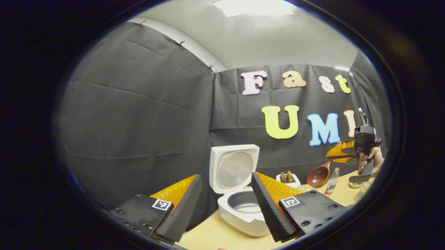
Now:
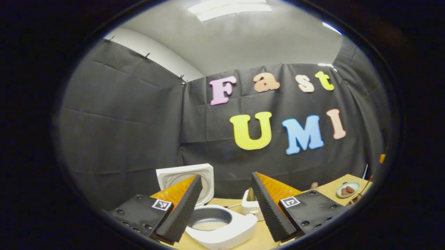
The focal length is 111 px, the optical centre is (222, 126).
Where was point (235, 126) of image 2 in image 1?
[266, 116]
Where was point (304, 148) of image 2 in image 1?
[324, 142]
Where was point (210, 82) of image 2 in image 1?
[242, 74]
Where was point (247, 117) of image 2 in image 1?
[278, 108]
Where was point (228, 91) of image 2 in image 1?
[260, 84]
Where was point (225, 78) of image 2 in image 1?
[256, 71]
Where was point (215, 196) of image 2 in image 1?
hidden
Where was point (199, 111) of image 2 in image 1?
[230, 100]
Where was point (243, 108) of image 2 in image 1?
[273, 101]
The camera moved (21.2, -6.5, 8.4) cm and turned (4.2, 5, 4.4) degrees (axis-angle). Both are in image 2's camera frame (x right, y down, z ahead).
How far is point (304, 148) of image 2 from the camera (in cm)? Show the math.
In image 1: (324, 142)
Lens distortion: too large to triangulate
Estimated depth ≈ 70.6 cm
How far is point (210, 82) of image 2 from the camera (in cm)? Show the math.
In image 1: (242, 74)
Lens distortion: too large to triangulate
Estimated depth ≈ 119.1 cm
